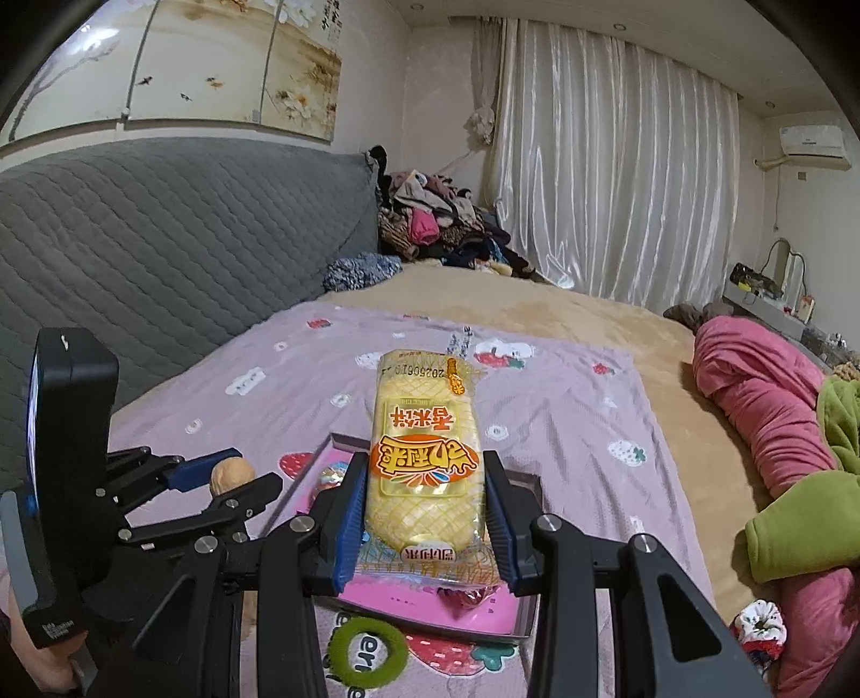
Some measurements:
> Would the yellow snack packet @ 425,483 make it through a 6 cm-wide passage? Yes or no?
Yes
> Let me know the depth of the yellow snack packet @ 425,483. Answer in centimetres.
Approx. 10.0 cm
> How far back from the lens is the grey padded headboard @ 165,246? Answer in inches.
Approx. 21.4 in
